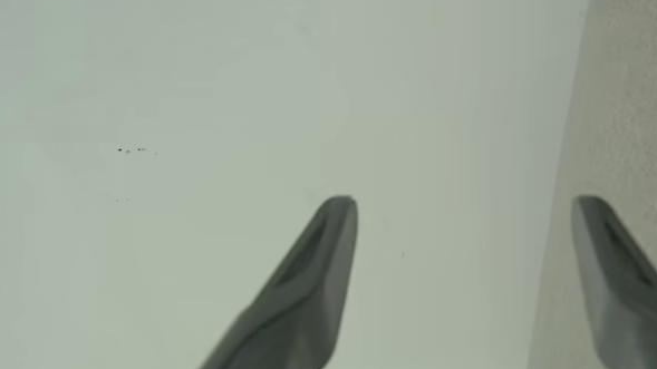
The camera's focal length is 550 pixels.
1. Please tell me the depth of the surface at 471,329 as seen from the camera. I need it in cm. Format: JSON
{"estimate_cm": 91.4}
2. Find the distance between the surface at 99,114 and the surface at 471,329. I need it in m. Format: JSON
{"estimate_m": 0.640}
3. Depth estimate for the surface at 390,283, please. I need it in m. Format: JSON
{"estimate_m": 0.867}
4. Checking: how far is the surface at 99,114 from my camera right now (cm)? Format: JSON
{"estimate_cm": 74.7}
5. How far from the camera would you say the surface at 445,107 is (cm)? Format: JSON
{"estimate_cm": 66.8}
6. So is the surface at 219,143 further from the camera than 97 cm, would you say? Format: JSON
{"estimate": false}
